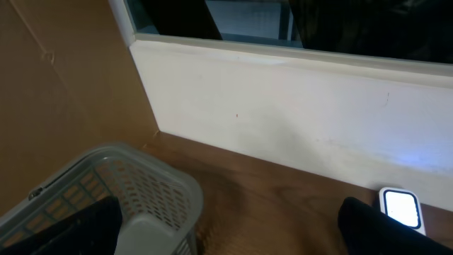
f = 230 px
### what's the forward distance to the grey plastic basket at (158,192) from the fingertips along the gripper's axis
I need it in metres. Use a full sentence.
In the pointing direction, the distance still to close between the jaws and the grey plastic basket at (158,192) is 0.319 metres.

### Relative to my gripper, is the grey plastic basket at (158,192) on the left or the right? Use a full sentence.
Relative to my fingers, the grey plastic basket at (158,192) is on my left.

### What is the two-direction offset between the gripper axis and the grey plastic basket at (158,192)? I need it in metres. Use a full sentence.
Aligning the claw with the grey plastic basket at (158,192) in the end effector's frame takes 0.154 metres left and 0.277 metres down.

